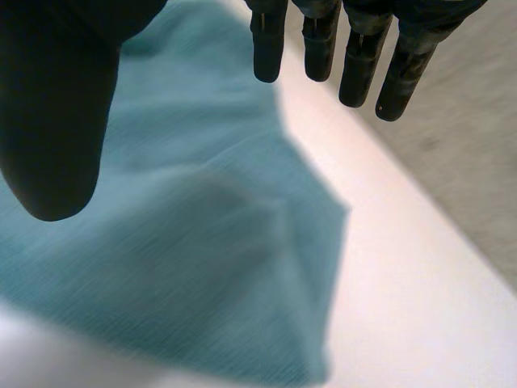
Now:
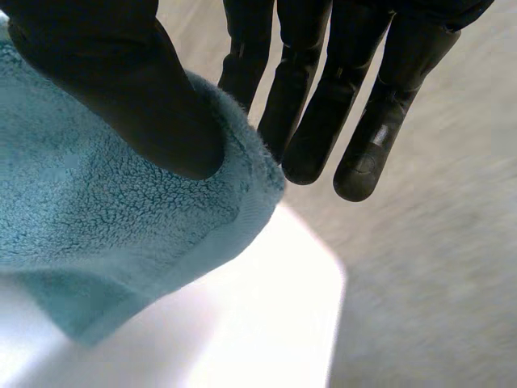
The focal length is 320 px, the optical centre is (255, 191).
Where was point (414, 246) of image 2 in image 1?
out of view
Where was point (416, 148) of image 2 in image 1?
out of view
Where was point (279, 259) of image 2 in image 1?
[494, 323]
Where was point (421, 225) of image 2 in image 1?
out of view
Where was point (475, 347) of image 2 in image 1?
out of view
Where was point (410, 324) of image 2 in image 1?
out of view
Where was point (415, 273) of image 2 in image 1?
out of view
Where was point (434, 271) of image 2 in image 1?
out of view
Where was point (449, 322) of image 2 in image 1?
out of view
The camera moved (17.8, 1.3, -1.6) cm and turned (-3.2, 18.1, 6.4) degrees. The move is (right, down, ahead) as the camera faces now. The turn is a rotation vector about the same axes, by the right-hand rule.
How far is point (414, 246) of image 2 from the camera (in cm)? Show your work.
In image 1: out of view, so can't triangulate
Estimated depth ≈ 68.7 cm
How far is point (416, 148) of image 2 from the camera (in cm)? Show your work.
In image 1: out of view, so can't triangulate
Estimated depth ≈ 62.0 cm
